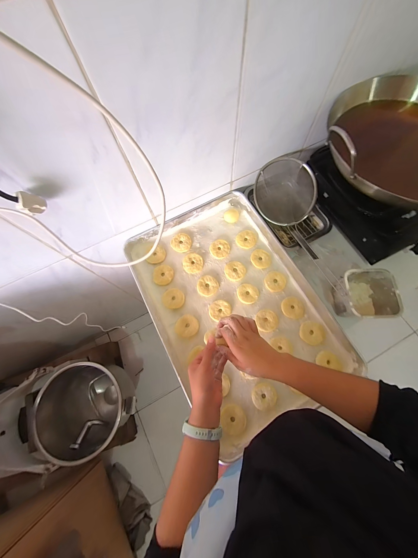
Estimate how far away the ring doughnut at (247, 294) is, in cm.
59.2
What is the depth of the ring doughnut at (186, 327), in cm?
56.7
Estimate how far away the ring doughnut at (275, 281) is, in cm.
59.7
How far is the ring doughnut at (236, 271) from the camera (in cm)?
60.9
